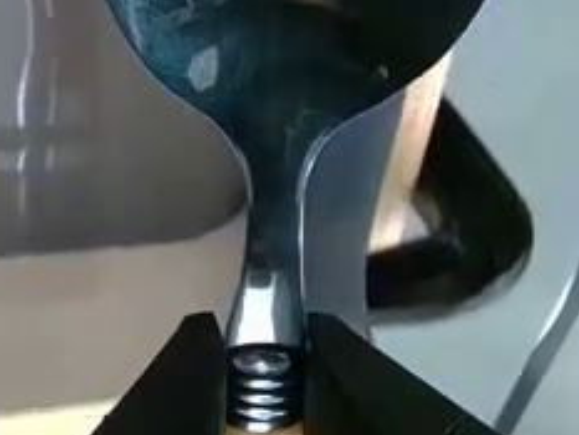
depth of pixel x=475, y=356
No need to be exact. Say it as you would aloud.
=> One hundred eighty-four centimetres
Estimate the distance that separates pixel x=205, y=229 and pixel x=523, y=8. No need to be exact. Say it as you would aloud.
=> One hundred sixteen centimetres
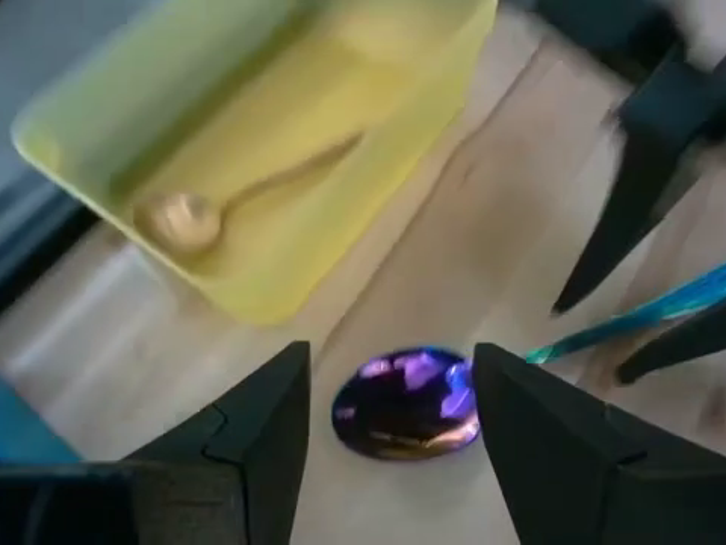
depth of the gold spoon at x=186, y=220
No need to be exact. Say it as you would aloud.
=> Twenty-two centimetres
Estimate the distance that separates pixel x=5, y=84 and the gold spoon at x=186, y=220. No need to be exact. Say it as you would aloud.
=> One hundred eighty centimetres
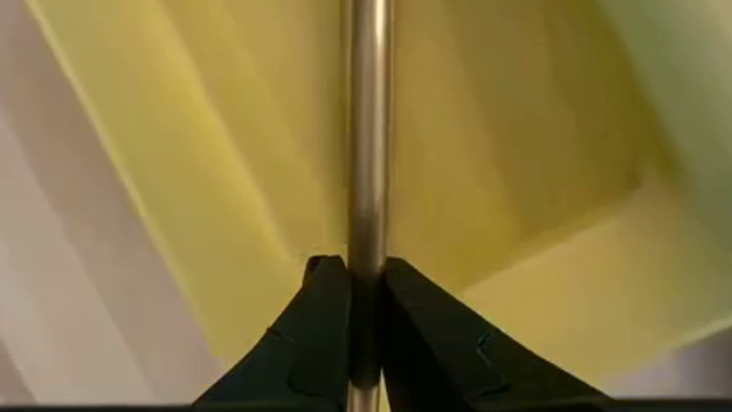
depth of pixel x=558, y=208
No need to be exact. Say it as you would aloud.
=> Eighteen centimetres
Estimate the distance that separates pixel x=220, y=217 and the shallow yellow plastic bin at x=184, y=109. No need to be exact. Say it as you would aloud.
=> Four centimetres
